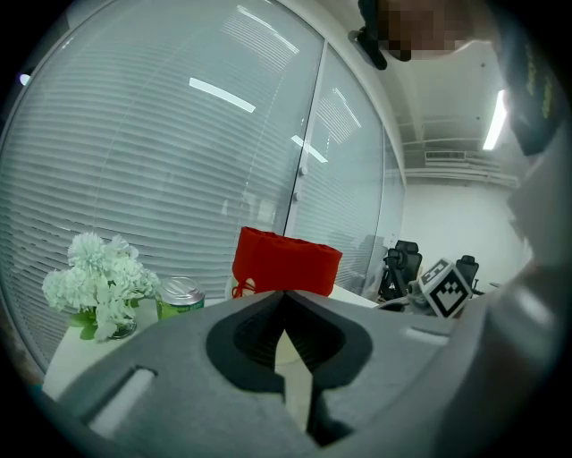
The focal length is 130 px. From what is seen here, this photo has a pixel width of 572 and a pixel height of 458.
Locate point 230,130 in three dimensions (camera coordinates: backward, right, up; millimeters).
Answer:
(-301, -149, 261)

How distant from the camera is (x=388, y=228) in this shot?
5.006 feet

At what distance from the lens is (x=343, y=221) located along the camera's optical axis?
0.71 m

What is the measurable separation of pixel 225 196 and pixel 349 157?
691mm

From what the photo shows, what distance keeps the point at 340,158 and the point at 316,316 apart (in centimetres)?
73.4

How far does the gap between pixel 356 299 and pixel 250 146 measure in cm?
63.8

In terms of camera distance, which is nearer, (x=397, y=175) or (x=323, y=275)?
(x=323, y=275)

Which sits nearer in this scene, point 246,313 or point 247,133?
point 246,313

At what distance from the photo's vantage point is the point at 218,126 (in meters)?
0.28

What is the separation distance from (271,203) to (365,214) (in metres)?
0.80

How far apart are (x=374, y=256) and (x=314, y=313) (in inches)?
58.99

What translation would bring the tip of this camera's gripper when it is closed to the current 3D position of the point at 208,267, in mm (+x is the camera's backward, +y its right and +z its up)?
(-210, -212, -54)

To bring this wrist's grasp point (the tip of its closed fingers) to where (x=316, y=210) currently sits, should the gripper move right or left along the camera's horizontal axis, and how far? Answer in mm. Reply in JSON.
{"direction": "right", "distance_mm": 121}

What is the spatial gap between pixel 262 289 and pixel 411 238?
3606 mm

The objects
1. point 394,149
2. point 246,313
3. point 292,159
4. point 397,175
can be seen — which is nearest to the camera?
point 246,313

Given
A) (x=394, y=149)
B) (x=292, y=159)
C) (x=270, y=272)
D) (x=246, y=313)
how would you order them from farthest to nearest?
(x=394, y=149)
(x=292, y=159)
(x=270, y=272)
(x=246, y=313)

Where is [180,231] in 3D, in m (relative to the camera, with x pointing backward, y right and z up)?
(-0.269, -0.248, -0.009)

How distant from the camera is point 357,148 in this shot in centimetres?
72.9

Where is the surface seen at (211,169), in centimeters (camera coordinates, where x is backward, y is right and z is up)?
(-29.4, -18.4, 14.3)

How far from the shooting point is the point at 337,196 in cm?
63.5

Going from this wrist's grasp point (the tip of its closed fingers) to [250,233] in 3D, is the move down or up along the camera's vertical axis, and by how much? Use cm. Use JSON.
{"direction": "up", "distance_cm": 4.4}

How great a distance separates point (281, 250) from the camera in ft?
0.51

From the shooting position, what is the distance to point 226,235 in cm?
34.2

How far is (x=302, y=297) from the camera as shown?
0.09 m

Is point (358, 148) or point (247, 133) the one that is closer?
point (247, 133)

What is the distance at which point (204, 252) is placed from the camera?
310 mm

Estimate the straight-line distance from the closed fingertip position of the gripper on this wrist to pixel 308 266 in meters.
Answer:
0.05
